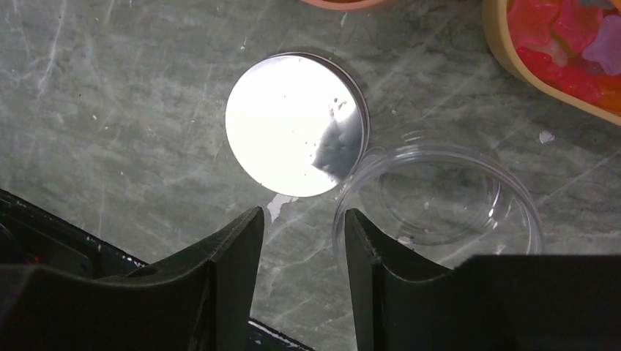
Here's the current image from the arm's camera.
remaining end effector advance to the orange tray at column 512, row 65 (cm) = 2.5
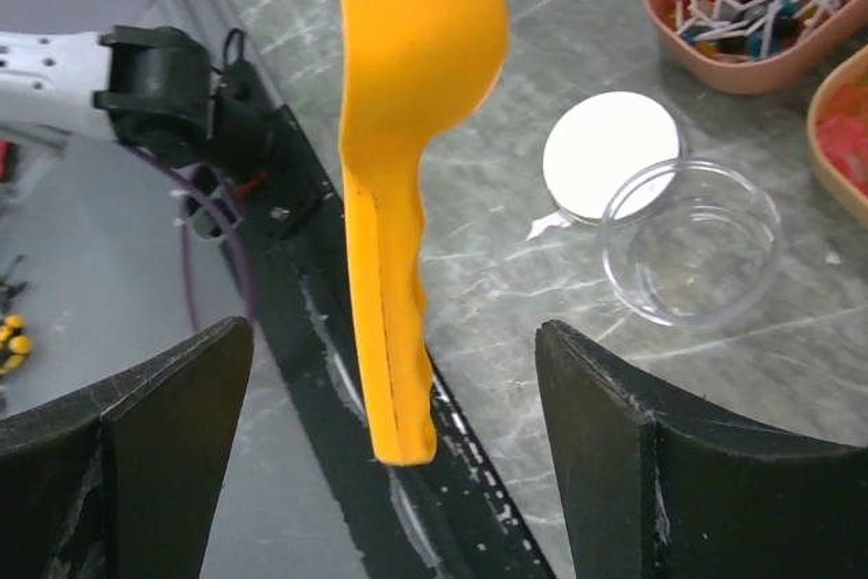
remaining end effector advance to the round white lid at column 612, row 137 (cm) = 21.1
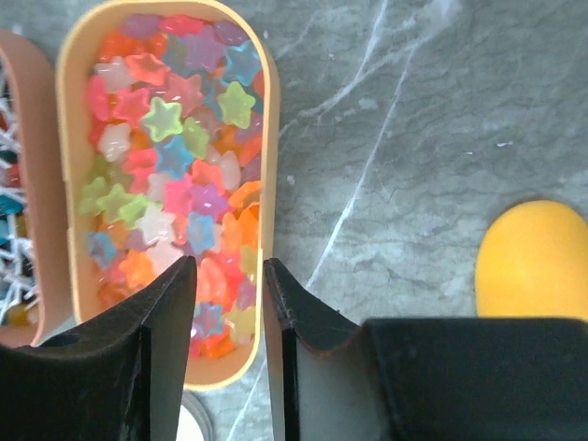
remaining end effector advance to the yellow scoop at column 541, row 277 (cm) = 1.5
